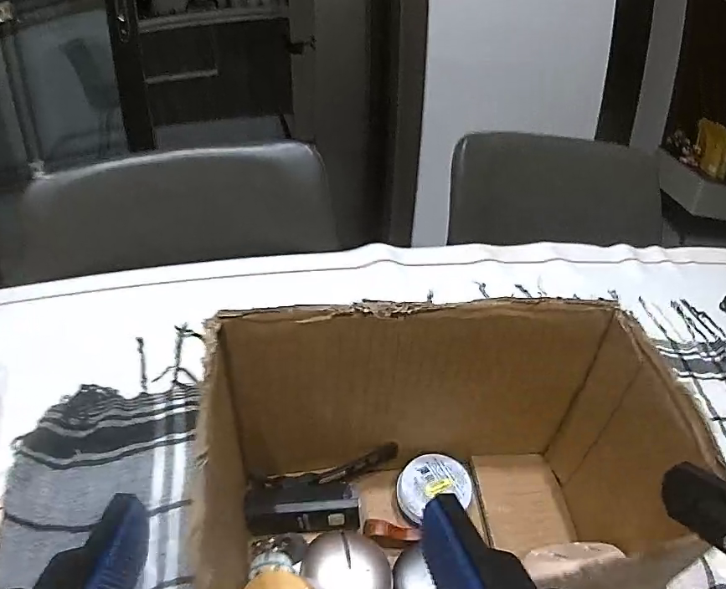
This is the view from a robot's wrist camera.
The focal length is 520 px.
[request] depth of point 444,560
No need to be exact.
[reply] 0.1 m.
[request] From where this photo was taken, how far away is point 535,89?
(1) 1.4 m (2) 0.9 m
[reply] 1
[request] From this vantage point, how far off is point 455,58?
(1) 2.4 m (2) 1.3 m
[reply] 2
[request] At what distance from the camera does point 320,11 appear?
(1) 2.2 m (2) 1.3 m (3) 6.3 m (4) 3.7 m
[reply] 2
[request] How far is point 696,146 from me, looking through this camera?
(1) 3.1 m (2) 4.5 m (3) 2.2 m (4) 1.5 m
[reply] 3
